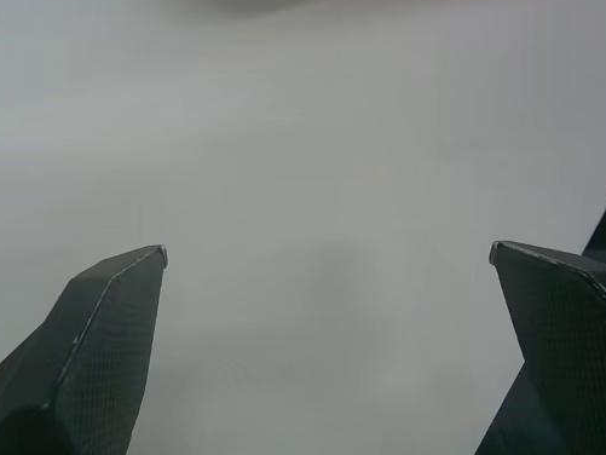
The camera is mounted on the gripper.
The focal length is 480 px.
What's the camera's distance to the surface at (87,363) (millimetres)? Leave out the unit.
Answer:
61
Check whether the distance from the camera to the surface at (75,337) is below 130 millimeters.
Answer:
Yep
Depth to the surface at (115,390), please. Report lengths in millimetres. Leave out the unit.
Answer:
69
